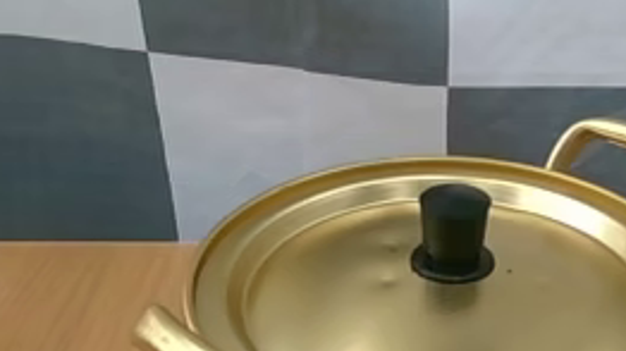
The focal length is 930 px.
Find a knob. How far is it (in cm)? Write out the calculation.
Position in the image: (452, 254)
Endpoints: (452, 185), (452, 282)
Apparent size = 282 - 185 = 97 px
Real size ~ 3.1 cm
Depth = focal length * real size / apparent size = 930 * 3.1 / 97 = 29.7 cm
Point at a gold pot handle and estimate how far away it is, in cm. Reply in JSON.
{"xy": [588, 130], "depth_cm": 37.1}
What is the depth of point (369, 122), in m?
0.460
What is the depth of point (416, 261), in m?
0.303
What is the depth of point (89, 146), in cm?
51.4
